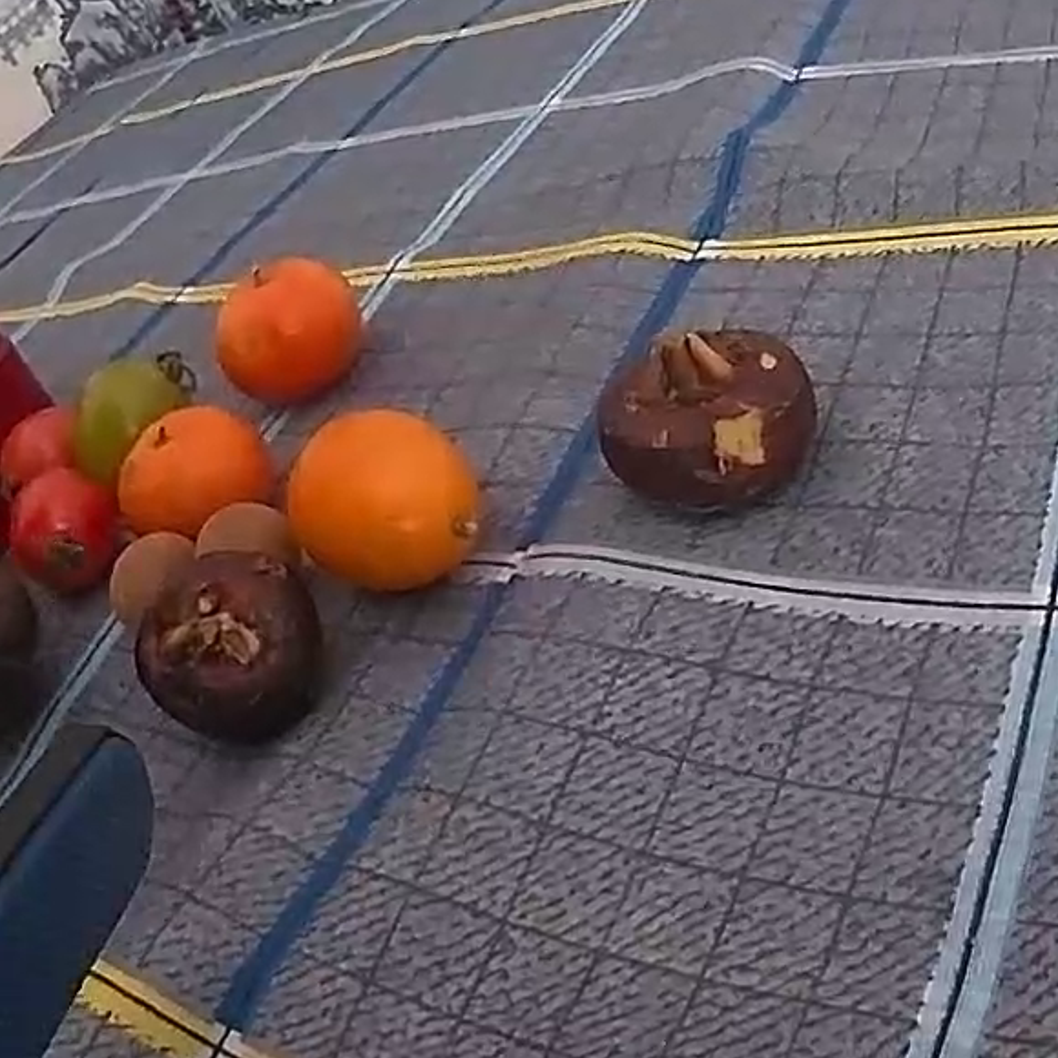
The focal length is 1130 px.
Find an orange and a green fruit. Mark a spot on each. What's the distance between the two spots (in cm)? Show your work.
Orange: pixel (382, 493), depth: about 21.1 cm
Green fruit: pixel (128, 394), depth: about 27.4 cm
Gap across the image: about 8.4 cm
Depth gap = 27.4 - 21.1 = 6.3 cm
Straight-line distance = sqrt(gap across the image^2 + depth gap^2) = sqrt(8.4^2 + 6.3^2) = 10.5 cm
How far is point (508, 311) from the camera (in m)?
0.300
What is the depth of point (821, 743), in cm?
16.6
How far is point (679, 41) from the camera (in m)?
0.424
